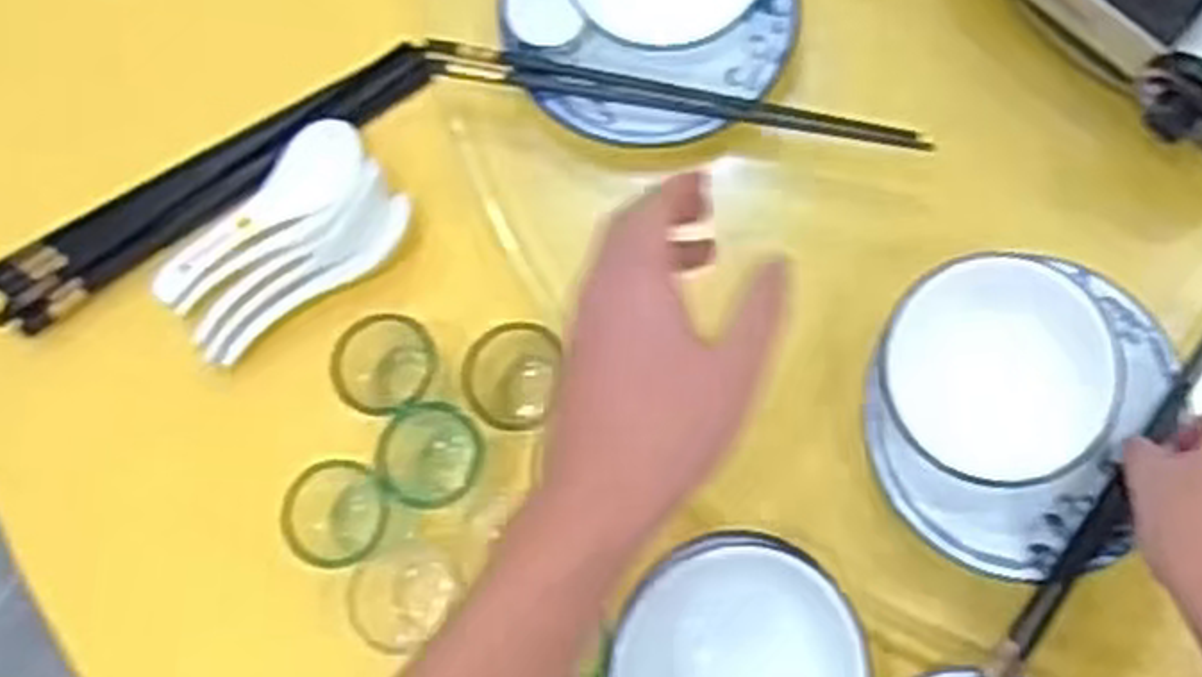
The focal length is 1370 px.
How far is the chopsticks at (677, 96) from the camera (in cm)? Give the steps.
Endpoints: (424, 55), (934, 148)
True size ~ 28.1 cm
Apparent size = sqrt((934 - 424)**2 + (148 - 55)**2) = 518 px
Distance = focal length * true size / apparent size = 1370 * 28.1 / 518 = 74.3 cm
